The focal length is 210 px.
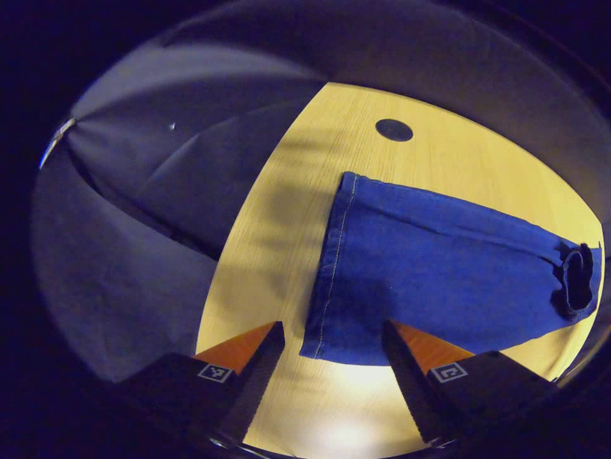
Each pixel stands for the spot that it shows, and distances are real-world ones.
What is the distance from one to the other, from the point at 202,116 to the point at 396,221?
36.9 cm

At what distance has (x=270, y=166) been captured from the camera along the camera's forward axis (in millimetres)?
229

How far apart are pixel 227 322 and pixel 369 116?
34.5 cm

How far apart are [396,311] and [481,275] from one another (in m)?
0.114

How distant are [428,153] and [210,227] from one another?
0.376m

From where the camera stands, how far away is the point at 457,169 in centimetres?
21.0

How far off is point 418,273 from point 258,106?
0.373 metres

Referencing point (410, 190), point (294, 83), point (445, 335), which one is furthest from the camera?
point (294, 83)

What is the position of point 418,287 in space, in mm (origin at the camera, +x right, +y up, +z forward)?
(105, -62, 164)

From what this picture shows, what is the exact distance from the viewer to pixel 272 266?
7.53 inches

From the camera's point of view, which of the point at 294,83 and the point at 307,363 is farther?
the point at 294,83

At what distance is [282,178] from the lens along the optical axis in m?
0.222

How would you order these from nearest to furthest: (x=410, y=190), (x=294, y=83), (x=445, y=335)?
1. (x=445, y=335)
2. (x=410, y=190)
3. (x=294, y=83)

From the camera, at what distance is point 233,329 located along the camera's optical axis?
0.567 ft

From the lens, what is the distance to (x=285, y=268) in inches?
7.48

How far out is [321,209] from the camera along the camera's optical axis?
8.12 inches

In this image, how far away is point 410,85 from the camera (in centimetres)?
21.6

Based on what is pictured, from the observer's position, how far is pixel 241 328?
17.3cm

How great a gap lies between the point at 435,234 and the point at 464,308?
9.8 cm

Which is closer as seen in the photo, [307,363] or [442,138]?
[307,363]

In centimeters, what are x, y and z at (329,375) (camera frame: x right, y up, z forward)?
(1.7, -16.2, 15.0)

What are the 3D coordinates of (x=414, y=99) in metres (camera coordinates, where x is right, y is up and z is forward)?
(0.178, 0.263, 0.248)
